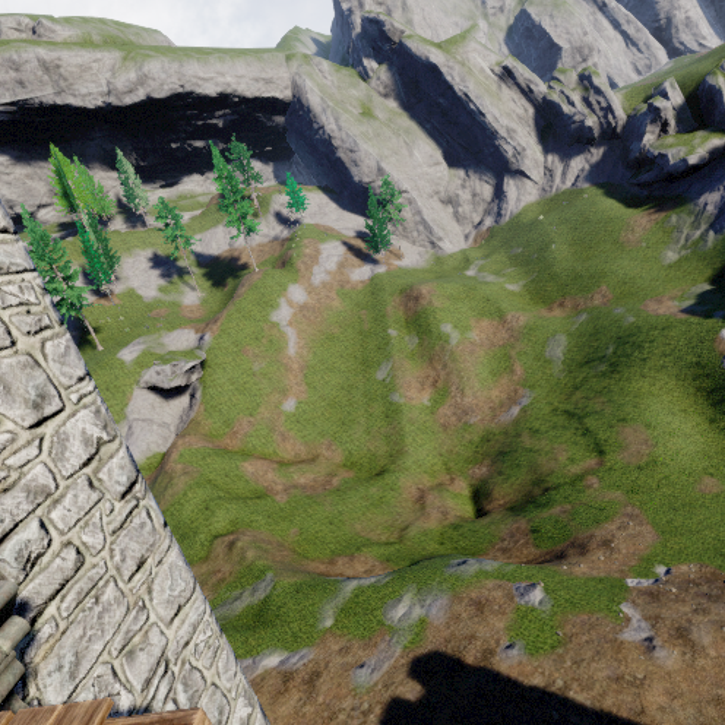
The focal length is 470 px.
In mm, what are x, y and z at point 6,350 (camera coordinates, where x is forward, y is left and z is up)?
(4573, 3429, 105)

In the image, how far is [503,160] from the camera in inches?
2983

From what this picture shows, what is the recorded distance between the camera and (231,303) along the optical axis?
2436 inches

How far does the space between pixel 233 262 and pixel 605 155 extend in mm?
57947

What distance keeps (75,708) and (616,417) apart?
4287 centimetres

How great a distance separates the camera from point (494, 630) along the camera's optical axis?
21.5 m

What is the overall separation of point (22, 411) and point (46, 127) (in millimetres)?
86640

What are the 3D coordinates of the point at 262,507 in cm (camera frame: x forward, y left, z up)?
(3843, 832, -1222)

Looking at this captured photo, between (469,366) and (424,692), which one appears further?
(469,366)

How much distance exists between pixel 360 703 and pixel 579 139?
78852 millimetres

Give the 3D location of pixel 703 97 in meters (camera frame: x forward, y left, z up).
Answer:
(61.92, -44.05, 33.97)

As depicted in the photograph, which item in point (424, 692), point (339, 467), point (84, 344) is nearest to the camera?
point (424, 692)

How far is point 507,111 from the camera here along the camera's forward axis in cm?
7545

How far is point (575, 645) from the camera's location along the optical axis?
780 inches

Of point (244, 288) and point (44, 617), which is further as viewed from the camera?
point (244, 288)

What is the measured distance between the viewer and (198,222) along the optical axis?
7861cm

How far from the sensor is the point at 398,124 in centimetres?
8001

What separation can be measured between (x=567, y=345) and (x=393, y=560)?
98.5 feet

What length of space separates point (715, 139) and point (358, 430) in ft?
182

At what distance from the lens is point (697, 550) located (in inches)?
1002

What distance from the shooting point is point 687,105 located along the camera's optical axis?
65187mm

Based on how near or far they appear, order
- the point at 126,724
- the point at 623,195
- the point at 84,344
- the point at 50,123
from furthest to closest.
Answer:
1. the point at 50,123
2. the point at 623,195
3. the point at 84,344
4. the point at 126,724

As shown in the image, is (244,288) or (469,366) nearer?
(469,366)
